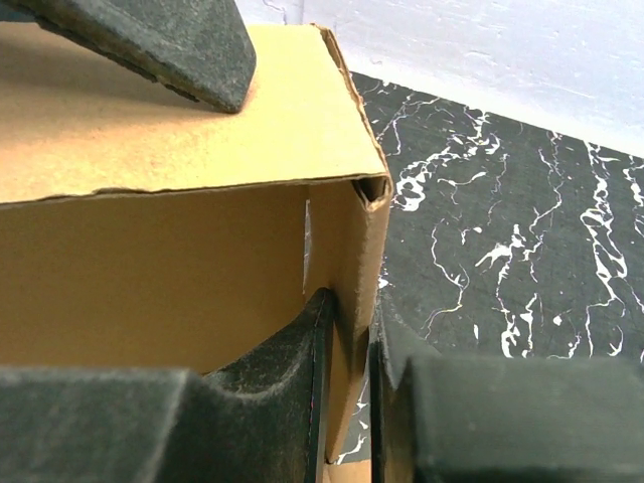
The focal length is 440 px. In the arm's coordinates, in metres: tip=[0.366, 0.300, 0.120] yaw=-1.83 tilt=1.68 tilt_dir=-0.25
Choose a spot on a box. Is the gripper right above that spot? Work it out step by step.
Box: at (60, 135)
Spot straight below the gripper: (351, 297)
Error right in the picture ≈ -0.061 m
Error up in the picture ≈ -0.019 m (as if seen from straight overhead; perspective puts the point's pixel above the landing spot)
Picture right, in the arm's axes = (cos(yaw), sin(yaw)) = (cos(-1.83), sin(-1.83)) = (-0.256, -0.967)
Picture up, in the arm's axes = (-sin(yaw), cos(yaw)) = (0.967, -0.256)
Move = error right × picture right + error up × picture up = -0.061 × (-0.256, -0.967) + (-0.019) × (0.967, -0.256) = (-0.003, 0.064) m
Goal = tip + move = (0.366, 0.300) + (-0.003, 0.064) = (0.363, 0.364) m
Distance to move = √((-0.003)² + 0.064²) = 0.064 m
Lined up (within 0.02 m)? 0.064 ≥ 0.02, so no
